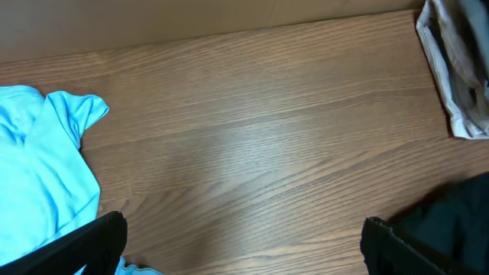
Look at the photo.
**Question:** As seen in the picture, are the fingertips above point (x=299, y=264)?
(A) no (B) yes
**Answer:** B

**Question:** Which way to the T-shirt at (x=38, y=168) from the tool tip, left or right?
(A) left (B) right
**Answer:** A

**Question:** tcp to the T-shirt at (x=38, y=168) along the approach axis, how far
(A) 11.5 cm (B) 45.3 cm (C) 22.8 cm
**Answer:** C

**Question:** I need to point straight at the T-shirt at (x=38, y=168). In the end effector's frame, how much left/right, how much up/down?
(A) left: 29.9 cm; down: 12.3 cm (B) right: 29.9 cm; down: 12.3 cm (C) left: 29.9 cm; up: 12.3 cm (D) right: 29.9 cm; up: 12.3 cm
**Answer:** A

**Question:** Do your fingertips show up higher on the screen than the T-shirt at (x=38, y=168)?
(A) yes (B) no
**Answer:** B

